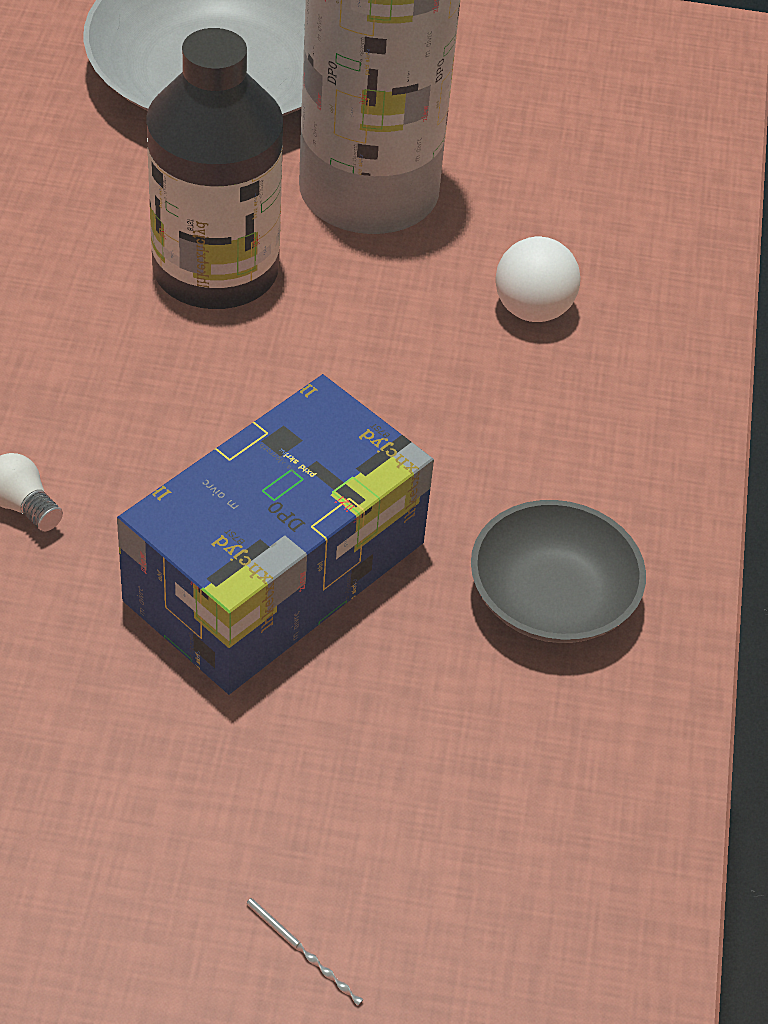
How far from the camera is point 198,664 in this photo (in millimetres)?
866

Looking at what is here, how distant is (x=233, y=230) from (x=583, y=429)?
19.6cm

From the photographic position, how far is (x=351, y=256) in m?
1.039

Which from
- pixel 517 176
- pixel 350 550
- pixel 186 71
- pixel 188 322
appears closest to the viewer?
pixel 350 550

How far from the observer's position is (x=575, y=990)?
2.570 ft

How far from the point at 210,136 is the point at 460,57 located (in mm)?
266

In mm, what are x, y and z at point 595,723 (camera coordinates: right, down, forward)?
(92, 92, 864)

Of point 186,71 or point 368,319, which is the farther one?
point 368,319

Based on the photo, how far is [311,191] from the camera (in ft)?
3.444

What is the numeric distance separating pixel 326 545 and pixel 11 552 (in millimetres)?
156

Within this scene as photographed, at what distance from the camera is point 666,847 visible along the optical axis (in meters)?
0.827

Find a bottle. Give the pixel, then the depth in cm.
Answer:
(215, 177), 94.1 cm

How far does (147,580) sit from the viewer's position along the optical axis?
2.809 feet

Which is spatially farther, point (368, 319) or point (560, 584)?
point (368, 319)

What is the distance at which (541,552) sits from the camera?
3.006ft

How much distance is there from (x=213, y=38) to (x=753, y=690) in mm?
1229

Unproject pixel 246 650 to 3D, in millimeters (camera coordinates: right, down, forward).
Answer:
(-58, 59, 847)

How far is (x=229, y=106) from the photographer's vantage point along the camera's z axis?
930mm

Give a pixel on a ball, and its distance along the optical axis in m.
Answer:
[537, 279], 0.985 m
